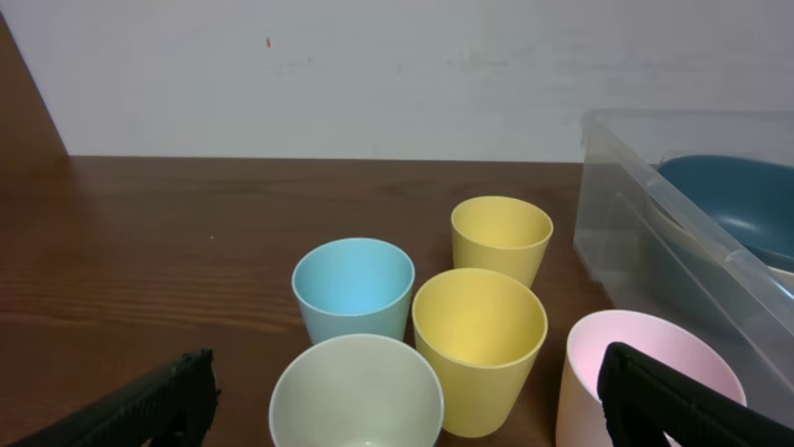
**Question:** Seen from the camera, does the dark blue bowl at column 740, row 188 have to move closer or farther to get over to the container at column 676, row 272?
**Answer:** Closer

**Question:** Lateral alignment with the container at column 676, row 272: which direction should the gripper move?
**Answer:** Right

**Question:** As seen in the frame, on which horizontal side of the pink cup at column 643, row 330 are the fingertips?
**Answer:** Left

**Question:** In the camera's frame, what displacement brings the pink cup at column 643, row 330 to where the dark blue bowl at column 740, row 188 is? Give left/right, up/down and forward/back.
**Answer:** 7.1 inches to the right; 3.7 inches up; 5.8 inches forward

